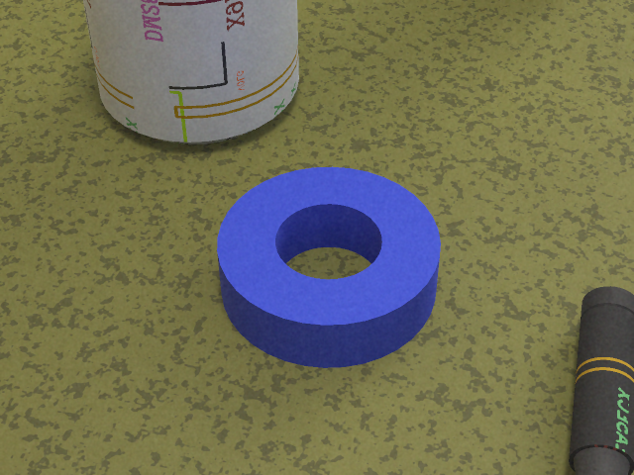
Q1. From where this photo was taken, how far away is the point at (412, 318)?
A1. 32.2 centimeters

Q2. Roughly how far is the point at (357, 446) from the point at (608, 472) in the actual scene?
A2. 6.7 centimeters

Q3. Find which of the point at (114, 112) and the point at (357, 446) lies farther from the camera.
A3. The point at (114, 112)

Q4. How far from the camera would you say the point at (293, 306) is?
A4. 31.4 centimeters

